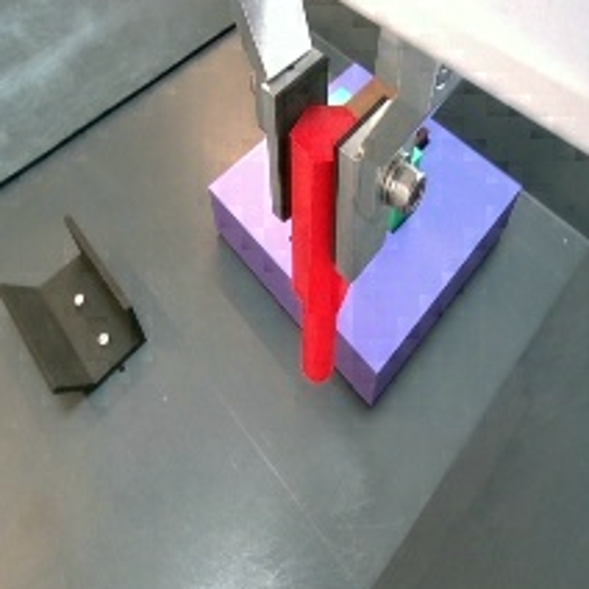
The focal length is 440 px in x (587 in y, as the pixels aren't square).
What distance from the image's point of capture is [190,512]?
36.1 centimetres

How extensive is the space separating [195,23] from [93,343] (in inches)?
15.75

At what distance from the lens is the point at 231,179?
1.497ft

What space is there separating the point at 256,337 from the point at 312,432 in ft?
0.305

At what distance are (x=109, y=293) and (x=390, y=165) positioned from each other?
0.404 metres

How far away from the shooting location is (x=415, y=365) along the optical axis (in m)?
0.417

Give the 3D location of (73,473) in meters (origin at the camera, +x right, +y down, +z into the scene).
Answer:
(-0.195, 0.119, 0.378)

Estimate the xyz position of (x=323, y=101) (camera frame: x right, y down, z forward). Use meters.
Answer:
(0.009, -0.046, 0.141)

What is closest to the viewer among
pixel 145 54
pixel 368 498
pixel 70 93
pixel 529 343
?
pixel 368 498

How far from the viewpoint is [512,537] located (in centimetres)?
28.3

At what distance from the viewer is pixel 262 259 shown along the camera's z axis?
43.0 cm

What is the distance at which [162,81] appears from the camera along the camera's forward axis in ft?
2.038

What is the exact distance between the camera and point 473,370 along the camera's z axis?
0.413 meters

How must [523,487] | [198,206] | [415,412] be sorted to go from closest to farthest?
1. [523,487]
2. [415,412]
3. [198,206]

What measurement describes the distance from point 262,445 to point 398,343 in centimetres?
13.8

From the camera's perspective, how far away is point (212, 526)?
356mm

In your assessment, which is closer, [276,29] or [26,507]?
[276,29]

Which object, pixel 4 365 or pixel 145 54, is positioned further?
pixel 145 54

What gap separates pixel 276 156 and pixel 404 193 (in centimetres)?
4.4

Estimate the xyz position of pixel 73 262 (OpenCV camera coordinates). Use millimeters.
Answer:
(-241, -26, 476)

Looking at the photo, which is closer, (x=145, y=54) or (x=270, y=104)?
(x=270, y=104)

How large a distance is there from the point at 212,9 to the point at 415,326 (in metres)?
0.495

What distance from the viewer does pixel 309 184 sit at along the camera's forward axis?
0.130 m
